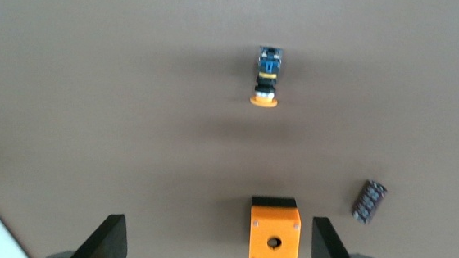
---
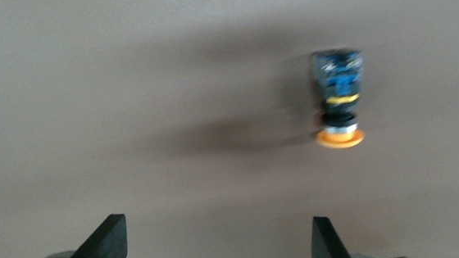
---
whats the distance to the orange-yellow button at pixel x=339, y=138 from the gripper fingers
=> around 6 inches
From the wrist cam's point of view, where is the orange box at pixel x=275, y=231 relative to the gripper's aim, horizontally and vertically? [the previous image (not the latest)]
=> 2 inches to the right, 6 inches down
